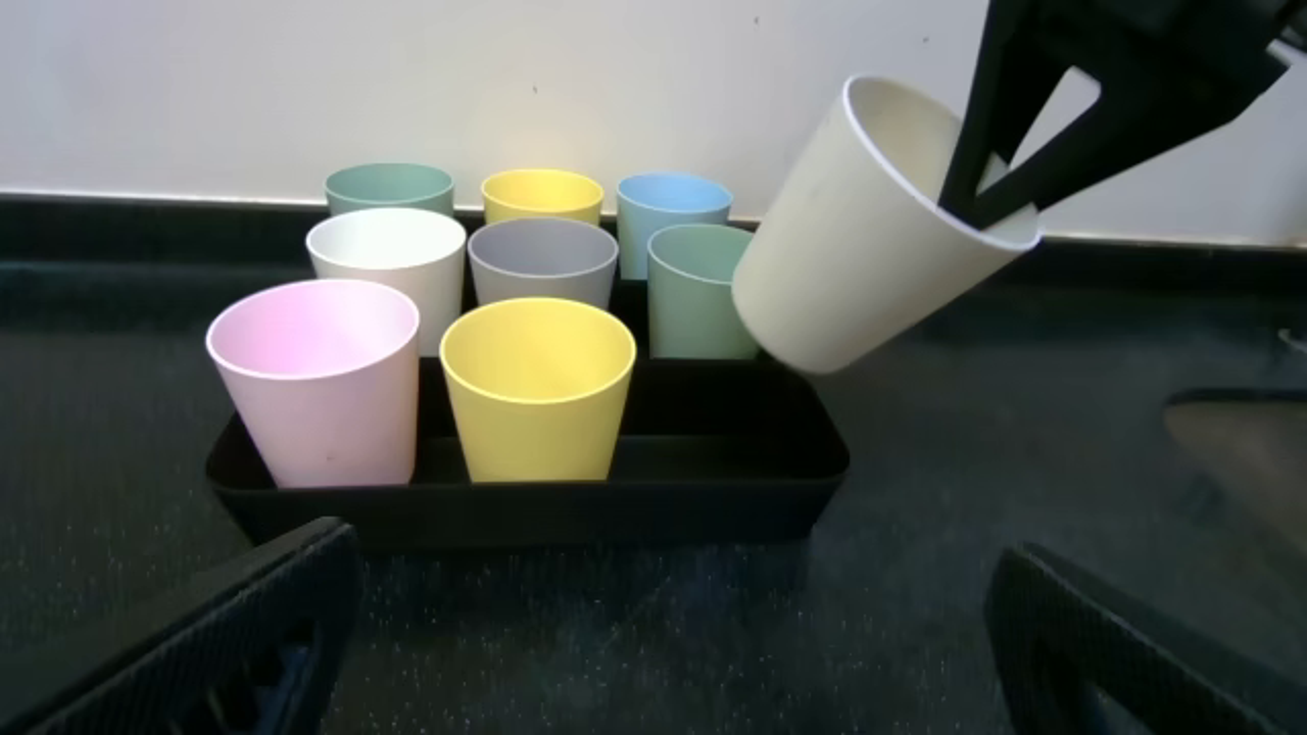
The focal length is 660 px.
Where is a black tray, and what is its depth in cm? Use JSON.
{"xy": [531, 503], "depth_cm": 27.0}
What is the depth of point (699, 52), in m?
0.446
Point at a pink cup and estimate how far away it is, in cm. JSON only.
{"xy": [315, 378], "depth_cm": 23.1}
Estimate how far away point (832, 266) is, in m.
0.206
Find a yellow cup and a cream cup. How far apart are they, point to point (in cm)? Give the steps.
Yellow cup: pixel (538, 384), depth ≈ 31.4 cm
Cream cup: pixel (866, 235), depth ≈ 19.3 cm
Gap in the image plane ≈ 12.3 cm
Depth gap = 31.4 − 19.3 = 12.1 cm
Total distance = √(gap in the image plane² + depth gap²) = √(12.3² + 12.1²) = 17.3 cm
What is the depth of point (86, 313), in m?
0.427
